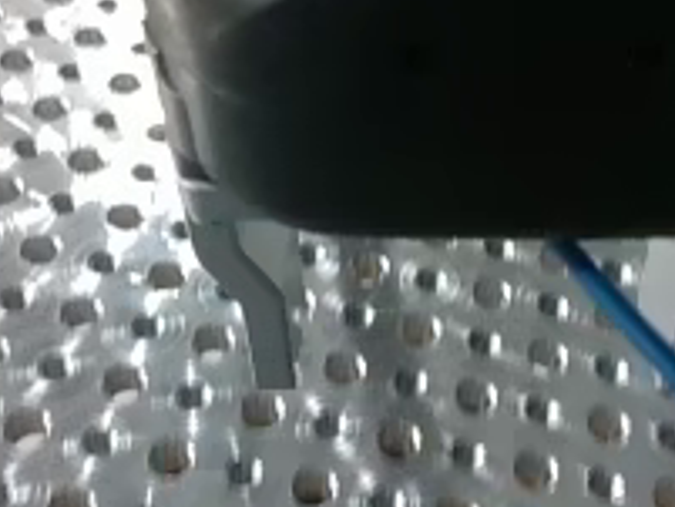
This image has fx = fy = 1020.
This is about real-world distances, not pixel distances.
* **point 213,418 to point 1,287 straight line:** 56 mm
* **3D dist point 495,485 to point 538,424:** 18 mm
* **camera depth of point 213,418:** 206 mm
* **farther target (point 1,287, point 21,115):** point 21,115
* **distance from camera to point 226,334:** 219 mm
